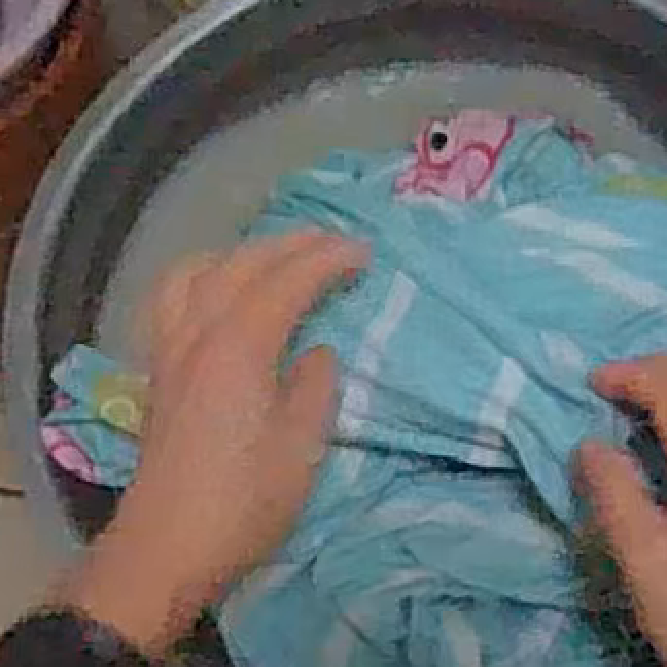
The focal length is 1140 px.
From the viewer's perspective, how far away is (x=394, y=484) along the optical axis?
53.7cm

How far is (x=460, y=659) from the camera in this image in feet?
1.612

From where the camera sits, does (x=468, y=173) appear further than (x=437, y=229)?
Yes

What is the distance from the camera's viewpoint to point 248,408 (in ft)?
1.376

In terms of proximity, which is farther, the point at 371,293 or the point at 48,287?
the point at 48,287

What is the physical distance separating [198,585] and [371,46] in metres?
0.461

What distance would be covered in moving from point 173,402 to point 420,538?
0.156 m

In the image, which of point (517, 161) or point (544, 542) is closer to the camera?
point (544, 542)

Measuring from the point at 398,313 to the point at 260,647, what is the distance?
0.516 ft

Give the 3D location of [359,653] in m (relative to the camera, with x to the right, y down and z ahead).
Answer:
(0.013, 0.138, 0.521)

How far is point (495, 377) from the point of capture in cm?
48.2

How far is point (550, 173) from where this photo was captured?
676mm

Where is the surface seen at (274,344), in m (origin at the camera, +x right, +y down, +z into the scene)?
(-0.021, 0.004, 0.432)

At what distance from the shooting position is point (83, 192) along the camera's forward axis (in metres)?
0.660

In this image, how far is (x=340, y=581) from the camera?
528 millimetres

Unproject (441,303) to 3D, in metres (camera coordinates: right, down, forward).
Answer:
(0.047, -0.013, 0.494)

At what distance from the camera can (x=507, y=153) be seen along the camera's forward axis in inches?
26.55

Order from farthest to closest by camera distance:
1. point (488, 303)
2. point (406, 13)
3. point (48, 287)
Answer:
1. point (406, 13)
2. point (48, 287)
3. point (488, 303)

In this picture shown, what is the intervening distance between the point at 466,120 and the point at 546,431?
29.1 cm

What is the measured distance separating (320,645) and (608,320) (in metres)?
0.190

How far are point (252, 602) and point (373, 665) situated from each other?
0.197 ft

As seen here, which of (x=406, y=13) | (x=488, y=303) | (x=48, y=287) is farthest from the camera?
(x=406, y=13)

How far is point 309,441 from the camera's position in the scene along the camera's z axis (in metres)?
0.437
